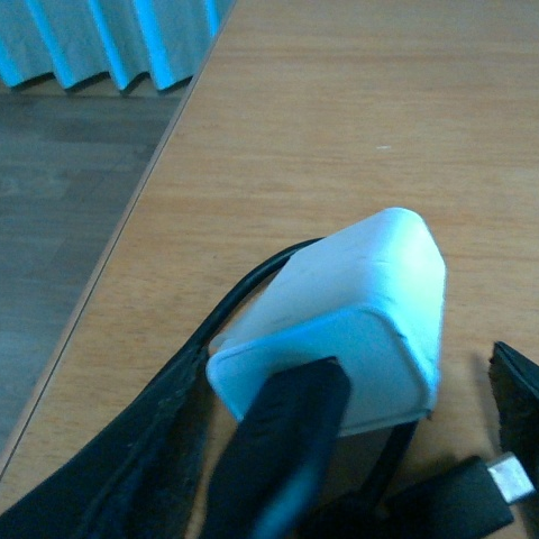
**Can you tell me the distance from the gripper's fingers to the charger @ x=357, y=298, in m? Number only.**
0.029

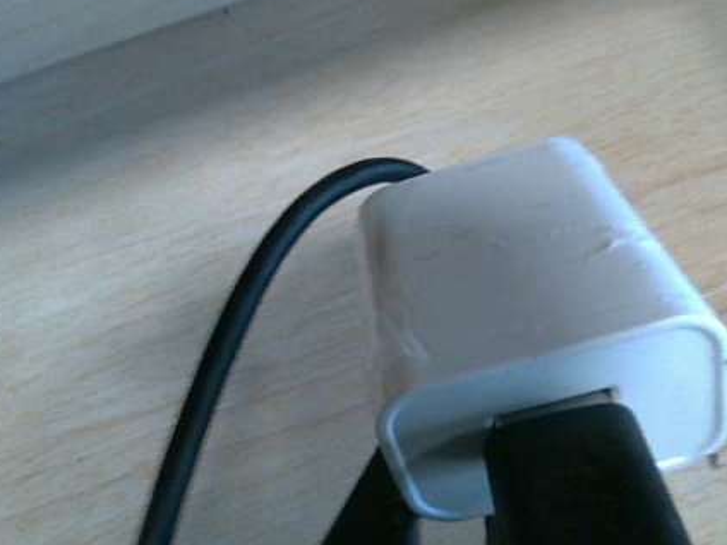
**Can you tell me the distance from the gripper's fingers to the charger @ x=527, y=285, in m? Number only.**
0.034

